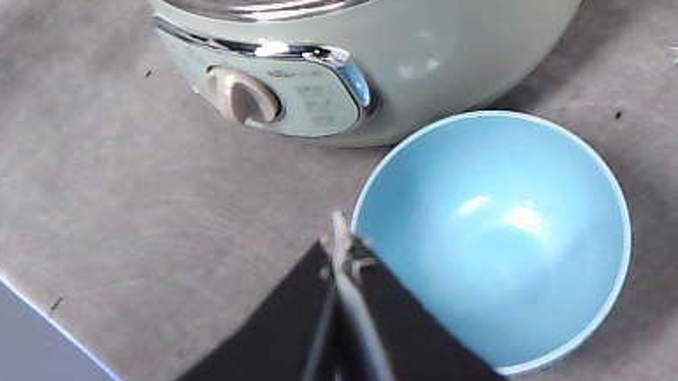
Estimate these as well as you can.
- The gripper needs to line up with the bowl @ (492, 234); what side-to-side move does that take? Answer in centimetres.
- 7.6 centimeters right
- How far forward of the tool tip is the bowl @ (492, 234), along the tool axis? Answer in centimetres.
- 22.5 centimeters
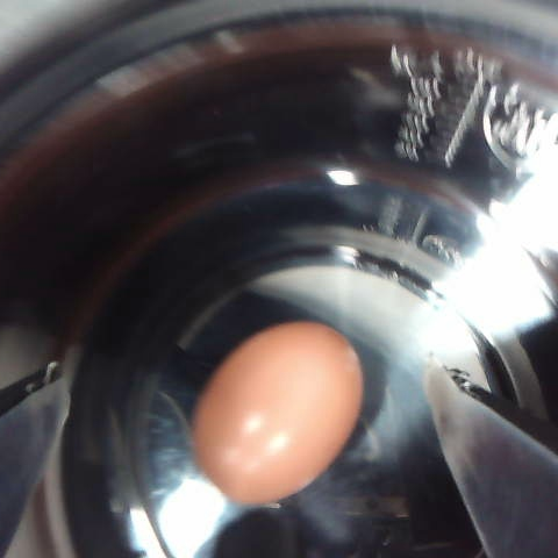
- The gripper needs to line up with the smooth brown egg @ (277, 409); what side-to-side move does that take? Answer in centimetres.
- 0.7 centimeters right
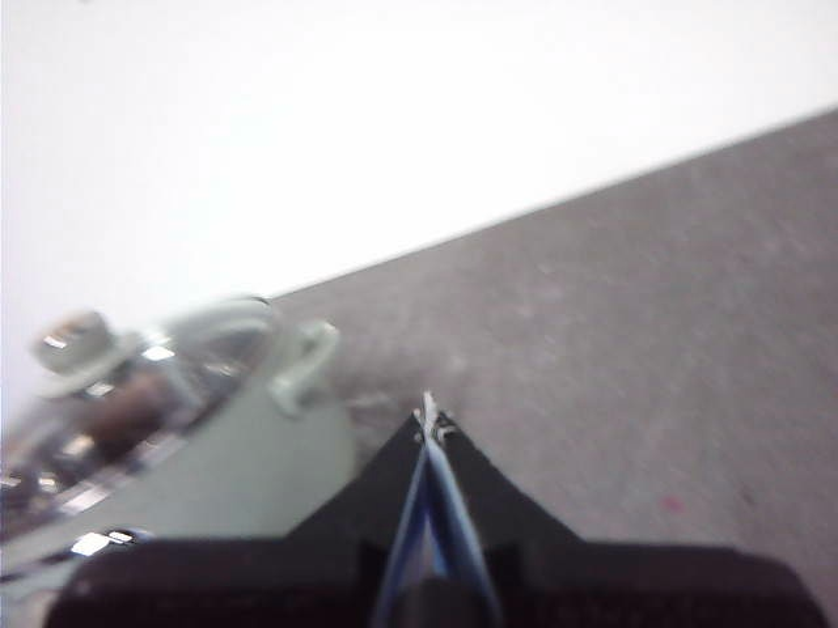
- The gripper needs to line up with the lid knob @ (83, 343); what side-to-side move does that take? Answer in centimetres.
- 21.5 centimeters left
